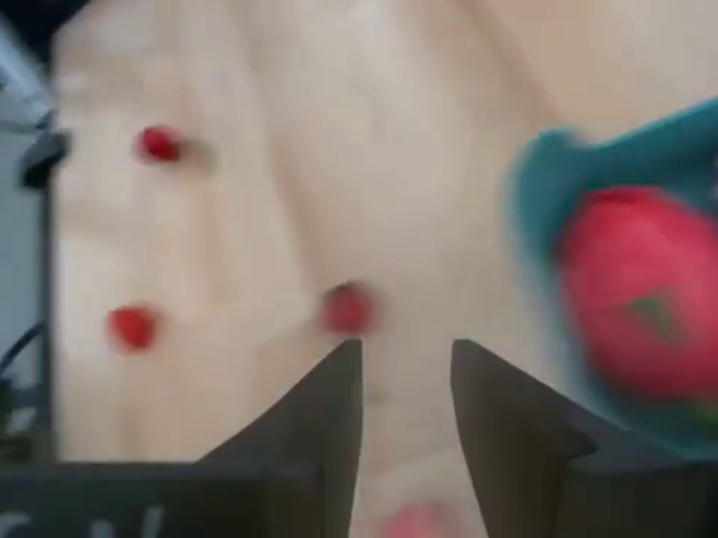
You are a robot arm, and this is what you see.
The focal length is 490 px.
the spot at pixel 439,38 distance from viewpoint: 252 millimeters.
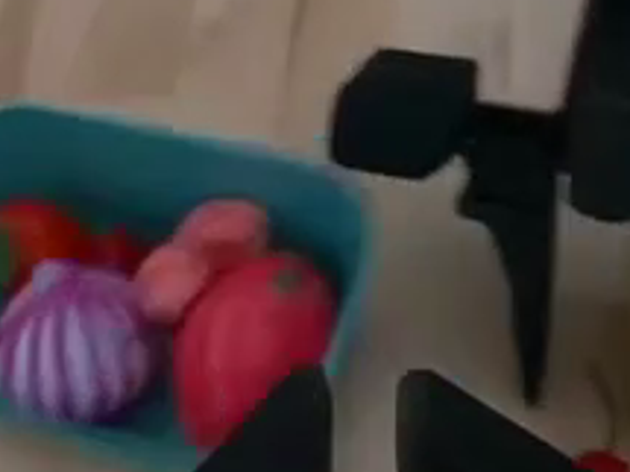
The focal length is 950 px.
the spot at pixel 602,1 distance from viewpoint: 254 millimeters.
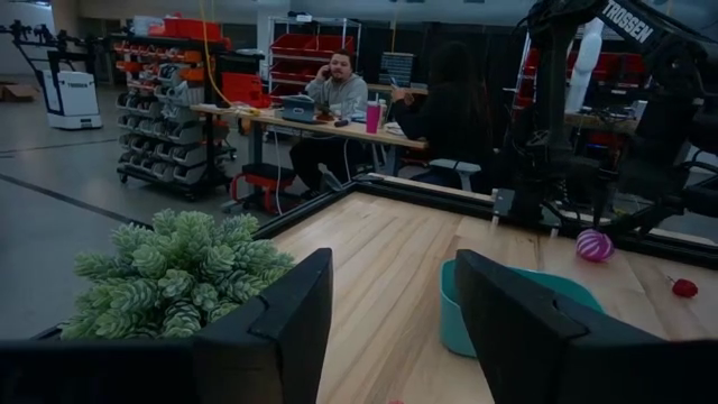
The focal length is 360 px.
the spot at pixel 420,56 distance from viewpoint: 4497 millimeters.
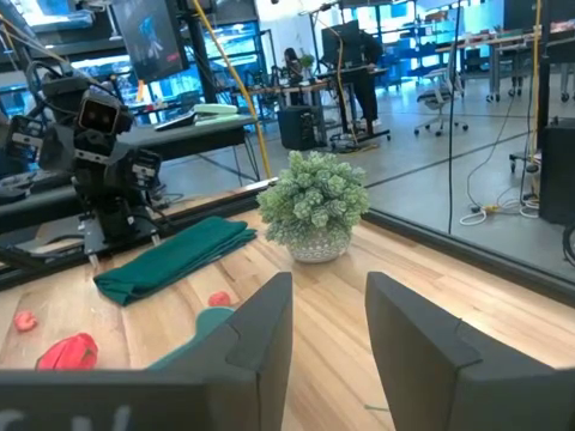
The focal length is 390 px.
the spot at pixel 321,278 distance from viewpoint: 489 millimeters.
